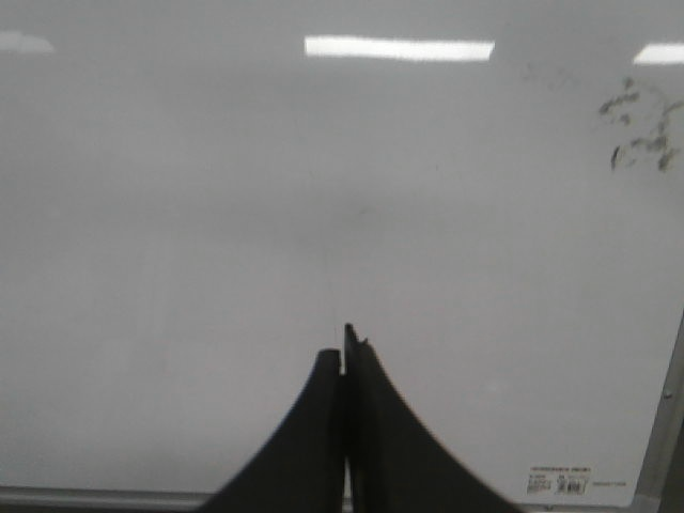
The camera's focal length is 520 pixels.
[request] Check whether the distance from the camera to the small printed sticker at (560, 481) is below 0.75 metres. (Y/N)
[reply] Y
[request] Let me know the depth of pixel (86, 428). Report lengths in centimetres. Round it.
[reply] About 40 centimetres
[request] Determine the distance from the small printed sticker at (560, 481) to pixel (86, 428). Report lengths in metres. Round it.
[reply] About 0.36 metres
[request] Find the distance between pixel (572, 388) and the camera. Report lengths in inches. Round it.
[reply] About 15 inches
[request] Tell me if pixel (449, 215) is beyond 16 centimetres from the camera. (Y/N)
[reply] Y
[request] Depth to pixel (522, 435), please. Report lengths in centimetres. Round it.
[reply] About 39 centimetres
